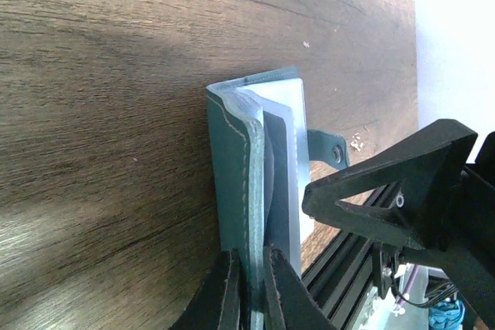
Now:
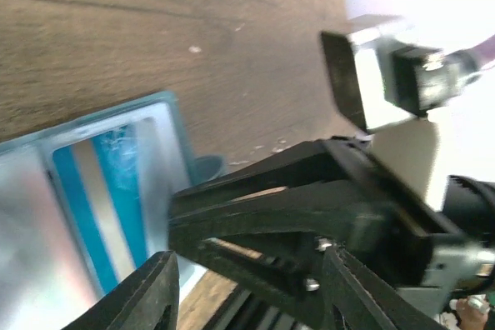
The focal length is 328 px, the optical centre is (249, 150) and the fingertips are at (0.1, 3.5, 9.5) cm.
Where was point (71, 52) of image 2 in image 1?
[234, 36]
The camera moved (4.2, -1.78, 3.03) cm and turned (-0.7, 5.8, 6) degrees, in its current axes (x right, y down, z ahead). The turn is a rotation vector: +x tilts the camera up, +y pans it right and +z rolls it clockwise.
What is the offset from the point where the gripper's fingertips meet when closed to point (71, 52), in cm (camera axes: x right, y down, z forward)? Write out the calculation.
In image 1: (234, 36)
Lens distortion: small
Corrected for the turn = (234, 36) rotated by (0.7, -5.8, -6) degrees = (188, 34)
Disparity in x = 188 - 71 = 117 px
Pixels from centre = 188 - 249 = -61 px
Depth = (focal length * move right - pixels from centre * move ahead) / disparity = (328 * 4.2 - (-61) * 3.03) / 117 = (1377.6 - (-184.83)) / 117 = 1562.43 / 117 = 13.4 cm
Right of the camera = (x - centre x) * depth / focal length = (71 - 249) * 13.4 / 328 = -7.3 cm
Down from the camera = (y - centre y) * depth / focal length = (52 - 150) * 13.4 / 328 = -4.0 cm
Offset = (right, down, depth) - fingertips = (-7.3, -4.0, 13.4) - (0.1, 3.5, 9.5) = (-7.4, -7.5, 3.9) cm
Between the fingers? no
